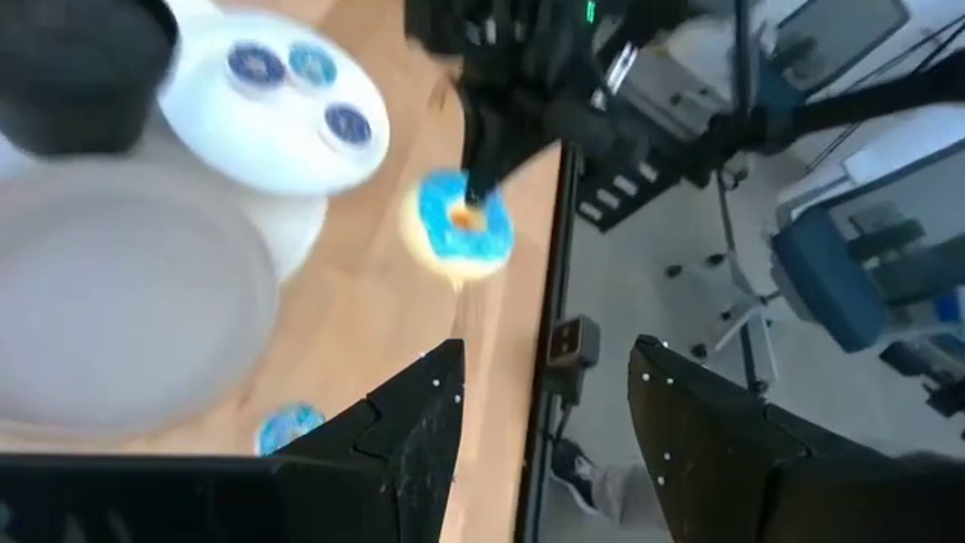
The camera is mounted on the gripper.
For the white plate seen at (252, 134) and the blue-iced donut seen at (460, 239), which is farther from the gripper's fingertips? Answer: white plate
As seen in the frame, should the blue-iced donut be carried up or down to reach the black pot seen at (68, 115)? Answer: up
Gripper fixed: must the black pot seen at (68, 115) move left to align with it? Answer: no
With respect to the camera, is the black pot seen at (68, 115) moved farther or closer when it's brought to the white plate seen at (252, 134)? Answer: farther
